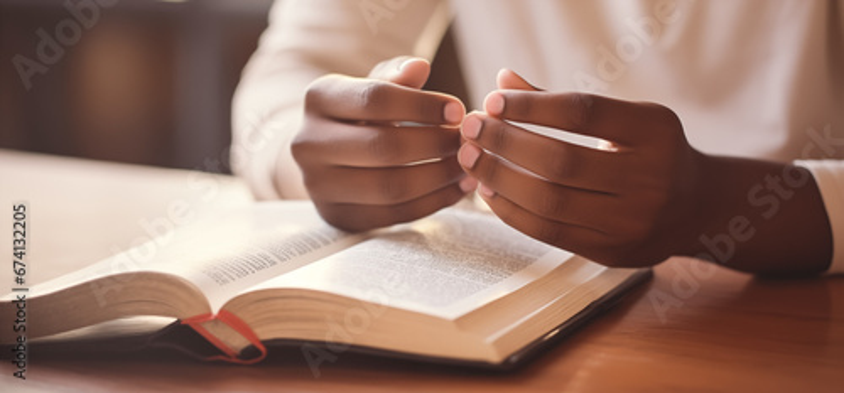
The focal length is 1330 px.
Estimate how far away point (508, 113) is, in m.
0.751
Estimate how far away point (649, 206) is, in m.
0.768
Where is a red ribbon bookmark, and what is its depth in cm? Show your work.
Location: (221, 344)
Edge pixels: (189, 317), (265, 356)
Size in the image = √((265 − 189)² + (356 − 317)²) = 85 px
Real size ≈ 4.5 cm
Depth = focal length × real size ÷ size in the image = 1330 × 4.5 ÷ 85 = 70.4 cm
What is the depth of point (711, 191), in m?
0.829
